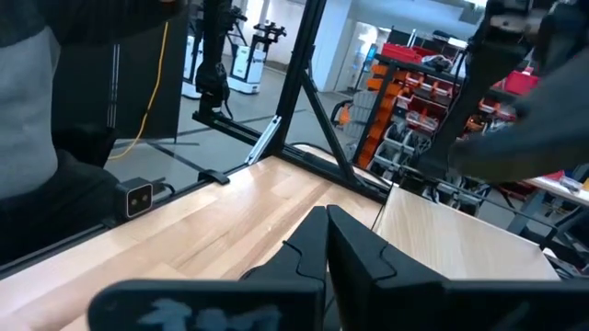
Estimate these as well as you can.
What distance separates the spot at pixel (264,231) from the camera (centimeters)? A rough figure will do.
48 centimeters.
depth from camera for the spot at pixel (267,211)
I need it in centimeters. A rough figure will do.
54 centimeters.
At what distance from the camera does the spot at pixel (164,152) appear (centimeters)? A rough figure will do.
219 centimeters.
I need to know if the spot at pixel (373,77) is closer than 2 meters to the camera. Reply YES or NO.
NO.
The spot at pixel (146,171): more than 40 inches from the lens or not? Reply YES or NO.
YES.
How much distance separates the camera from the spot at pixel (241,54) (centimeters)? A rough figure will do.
361 centimeters.
